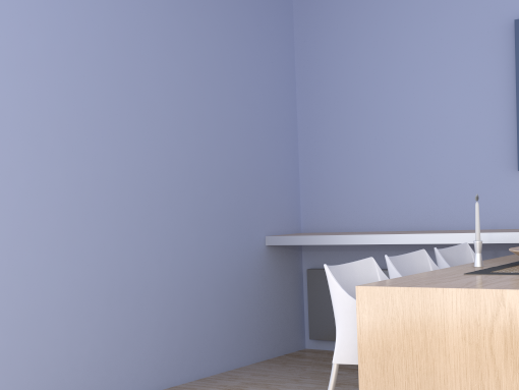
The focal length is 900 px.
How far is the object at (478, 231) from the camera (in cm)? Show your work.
Opposite edges: (478, 196), (478, 267)
Real size ≈ 34.0 cm
Size in pixels = 267 - 196 = 71 px
Depth = focal length × real size / size in pixels = 900 × 34.0 / 71 = 431.0 cm
